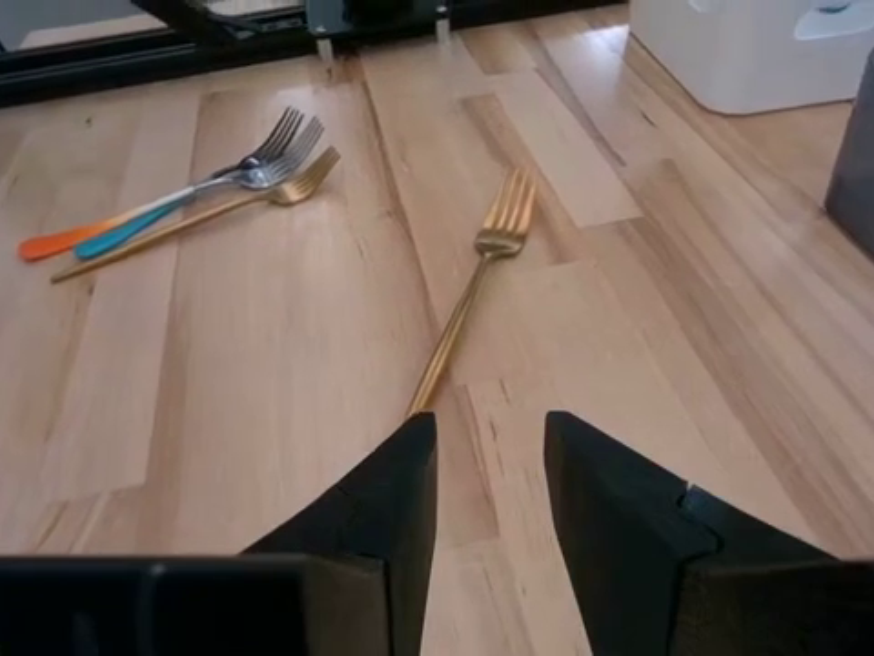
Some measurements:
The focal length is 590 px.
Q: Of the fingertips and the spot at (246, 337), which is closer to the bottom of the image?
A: The fingertips.
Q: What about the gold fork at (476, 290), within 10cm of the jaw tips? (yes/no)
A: No.
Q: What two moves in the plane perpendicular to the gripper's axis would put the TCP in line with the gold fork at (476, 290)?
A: Right 0.6cm, then down 3.3cm.
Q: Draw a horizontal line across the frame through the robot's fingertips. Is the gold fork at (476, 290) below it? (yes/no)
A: No.
